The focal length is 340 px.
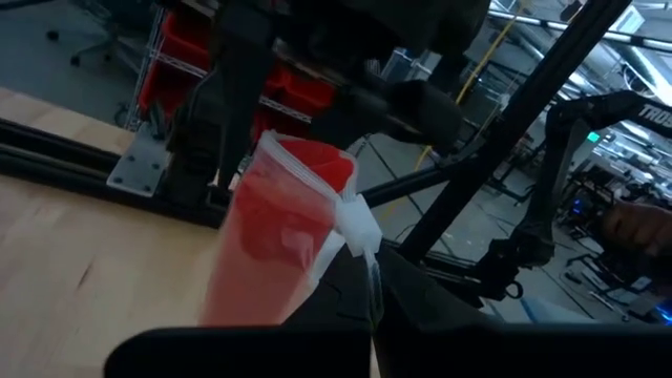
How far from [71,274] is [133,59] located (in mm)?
2700

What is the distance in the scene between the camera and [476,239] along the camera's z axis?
3.203 m

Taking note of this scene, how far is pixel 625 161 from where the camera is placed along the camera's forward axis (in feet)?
13.040

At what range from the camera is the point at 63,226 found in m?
0.332

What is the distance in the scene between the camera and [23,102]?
0.454m

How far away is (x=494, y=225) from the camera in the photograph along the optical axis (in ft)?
12.695

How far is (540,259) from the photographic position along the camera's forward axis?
0.635m

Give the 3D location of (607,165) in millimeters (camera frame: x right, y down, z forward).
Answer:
(3237, -318, 4044)

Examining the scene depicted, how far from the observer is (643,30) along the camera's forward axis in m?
3.535

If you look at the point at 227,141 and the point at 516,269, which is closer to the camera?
the point at 227,141

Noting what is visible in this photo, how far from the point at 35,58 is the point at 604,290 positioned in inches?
213.27

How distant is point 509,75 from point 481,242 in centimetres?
210.5

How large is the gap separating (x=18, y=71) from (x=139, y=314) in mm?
2313

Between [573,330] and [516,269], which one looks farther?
[516,269]

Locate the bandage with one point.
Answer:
(358,225)

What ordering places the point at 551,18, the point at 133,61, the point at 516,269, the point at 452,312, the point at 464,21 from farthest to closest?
the point at 551,18, the point at 133,61, the point at 516,269, the point at 464,21, the point at 452,312

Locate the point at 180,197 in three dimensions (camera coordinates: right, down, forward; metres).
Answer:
(-0.194, 0.007, 0.414)

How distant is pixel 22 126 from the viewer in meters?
0.387
